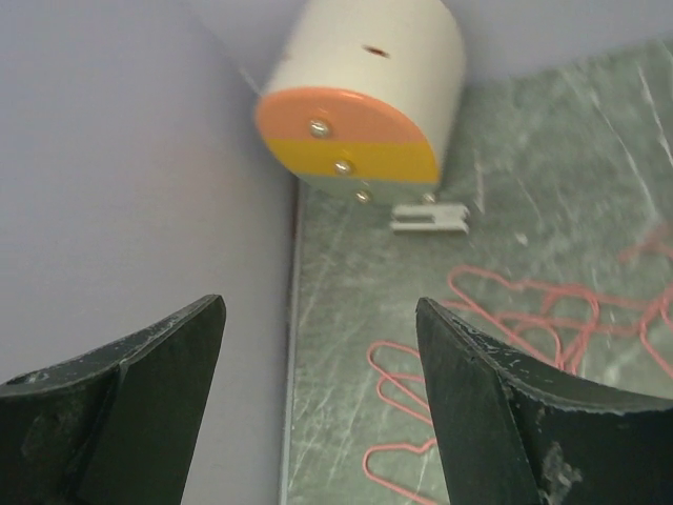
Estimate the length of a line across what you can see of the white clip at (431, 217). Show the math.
True size ≈ 10.0 cm
Edge pixels: (392, 216), (465, 218)
Size in pixels = √((465 − 392)² + (218 − 216)²) = 73 px
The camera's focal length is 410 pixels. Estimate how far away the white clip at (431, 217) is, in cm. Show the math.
Depth = focal length × true size / size in pixels = 410 × 10.0 / 73 = 56.2 cm
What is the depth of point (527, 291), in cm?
50.8
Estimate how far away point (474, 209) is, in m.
0.575
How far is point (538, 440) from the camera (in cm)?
6.6
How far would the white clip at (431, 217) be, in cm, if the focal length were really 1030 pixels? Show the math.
Depth = focal length × true size / size in pixels = 1030 × 10.0 / 73 = 141.1 cm
